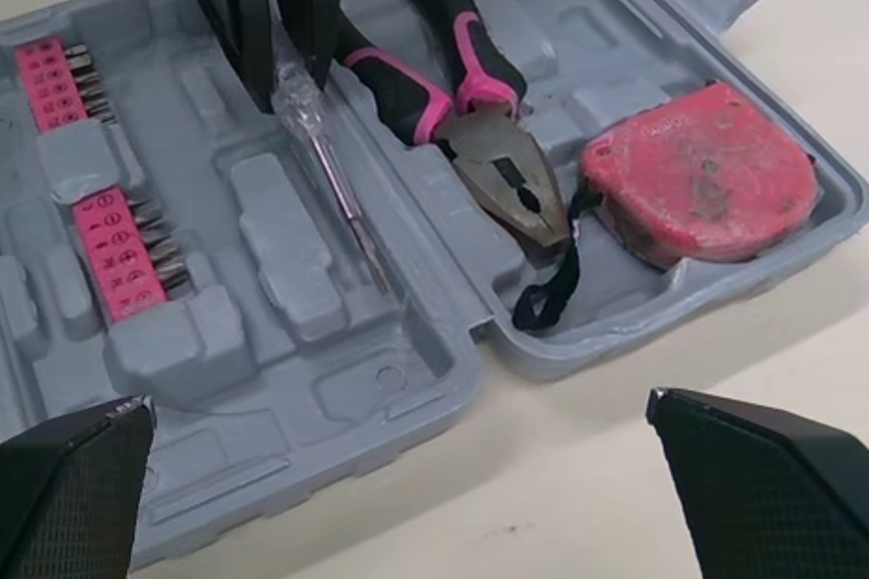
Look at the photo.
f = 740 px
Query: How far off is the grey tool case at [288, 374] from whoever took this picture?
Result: ~20.3 cm
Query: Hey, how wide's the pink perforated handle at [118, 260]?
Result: ~1.6 cm
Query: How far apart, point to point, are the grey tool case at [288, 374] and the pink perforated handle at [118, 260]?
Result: ~5.9 cm
